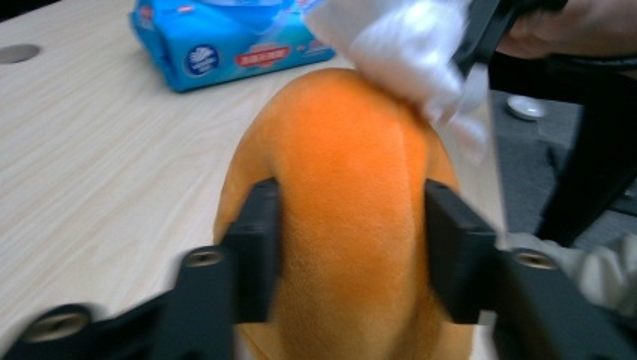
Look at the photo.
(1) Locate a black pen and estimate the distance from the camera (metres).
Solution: I don't see a black pen.
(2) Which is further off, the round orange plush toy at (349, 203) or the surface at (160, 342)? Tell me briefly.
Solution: The round orange plush toy at (349, 203), it's more distant.
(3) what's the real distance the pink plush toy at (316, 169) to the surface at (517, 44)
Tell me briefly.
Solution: I can't spot any pink plush toy.
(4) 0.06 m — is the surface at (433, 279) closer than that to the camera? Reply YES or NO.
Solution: NO
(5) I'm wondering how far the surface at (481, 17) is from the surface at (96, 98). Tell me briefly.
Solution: Best guess: 0.338 m.
